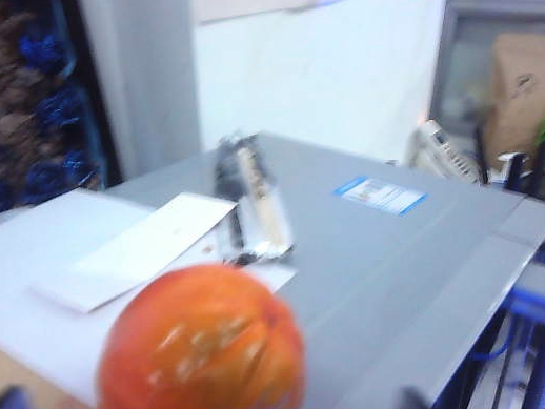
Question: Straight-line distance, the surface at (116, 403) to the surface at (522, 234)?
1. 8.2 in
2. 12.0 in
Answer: 2

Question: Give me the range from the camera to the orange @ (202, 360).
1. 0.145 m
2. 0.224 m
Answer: 1

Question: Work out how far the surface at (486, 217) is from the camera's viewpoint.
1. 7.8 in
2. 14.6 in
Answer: 2

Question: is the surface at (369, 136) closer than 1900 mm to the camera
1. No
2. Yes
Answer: 2

